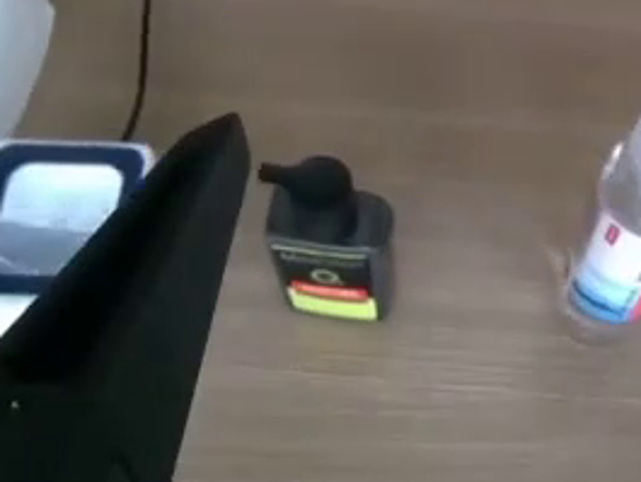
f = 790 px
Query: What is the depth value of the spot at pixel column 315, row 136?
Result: 0.570 m
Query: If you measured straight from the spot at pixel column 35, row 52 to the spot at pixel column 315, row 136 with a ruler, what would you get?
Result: 0.192 m
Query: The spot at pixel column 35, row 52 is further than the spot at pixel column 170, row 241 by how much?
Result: 0.469 m
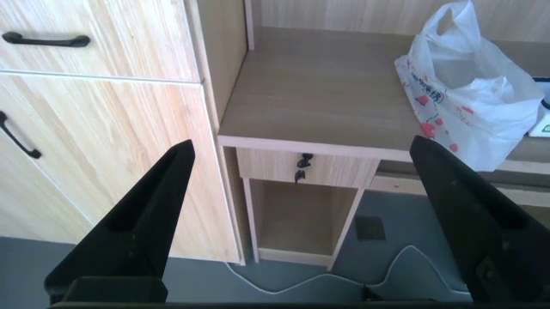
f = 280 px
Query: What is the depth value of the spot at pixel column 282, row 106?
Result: 0.594 m
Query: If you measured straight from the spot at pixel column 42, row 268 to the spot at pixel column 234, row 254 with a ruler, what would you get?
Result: 0.814 m
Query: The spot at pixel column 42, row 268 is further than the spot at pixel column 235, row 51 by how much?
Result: 0.496 m
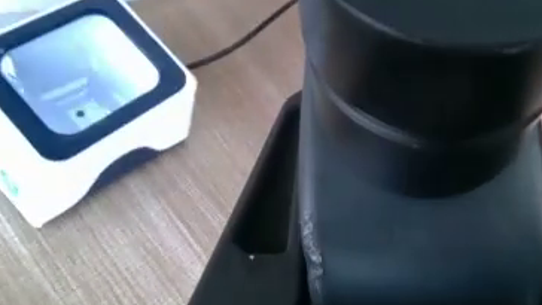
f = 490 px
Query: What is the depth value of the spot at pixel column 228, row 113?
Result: 0.376 m
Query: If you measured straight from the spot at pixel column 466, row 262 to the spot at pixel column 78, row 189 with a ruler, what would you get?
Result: 0.268 m
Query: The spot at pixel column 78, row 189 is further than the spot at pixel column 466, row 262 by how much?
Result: 0.231 m
